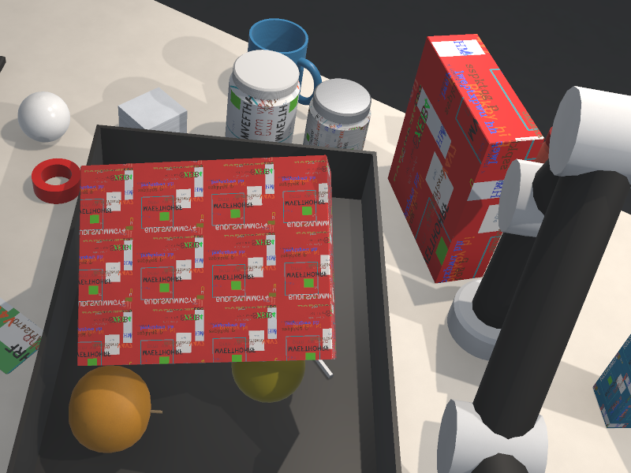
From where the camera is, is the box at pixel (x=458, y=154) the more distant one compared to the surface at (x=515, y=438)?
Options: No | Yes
Yes
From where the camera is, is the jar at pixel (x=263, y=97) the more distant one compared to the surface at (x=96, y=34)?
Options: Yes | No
No
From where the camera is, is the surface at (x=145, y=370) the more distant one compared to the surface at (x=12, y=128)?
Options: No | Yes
No
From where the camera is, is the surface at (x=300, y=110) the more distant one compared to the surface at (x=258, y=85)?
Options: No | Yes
Yes
